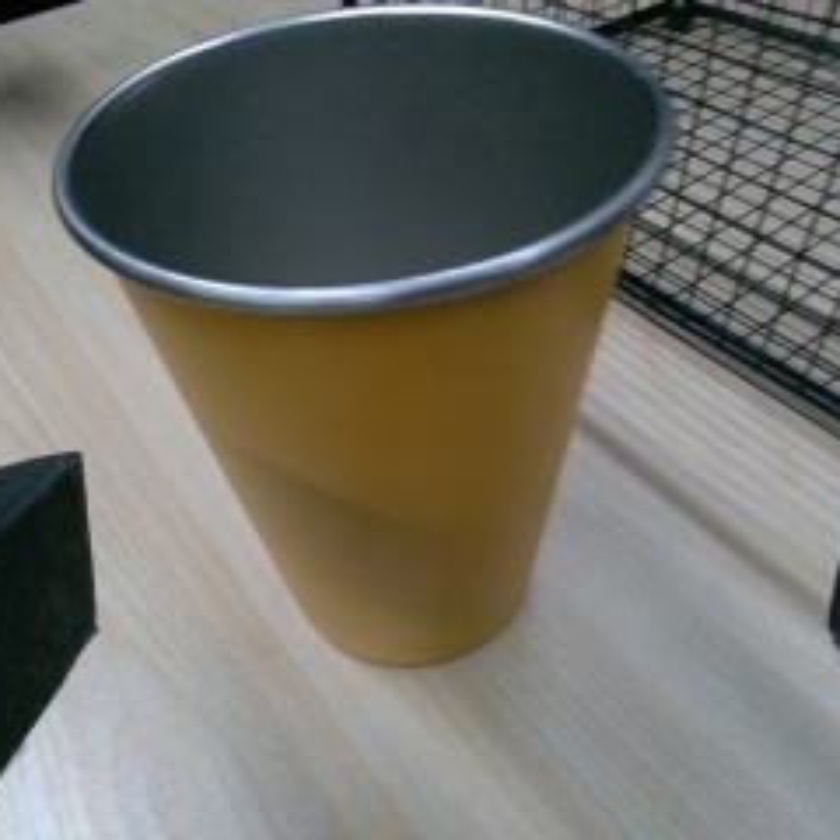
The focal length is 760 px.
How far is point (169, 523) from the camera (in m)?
0.201
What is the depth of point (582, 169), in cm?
13.0
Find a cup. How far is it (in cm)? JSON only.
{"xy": [390, 334], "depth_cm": 8.5}
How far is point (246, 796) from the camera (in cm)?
15.2
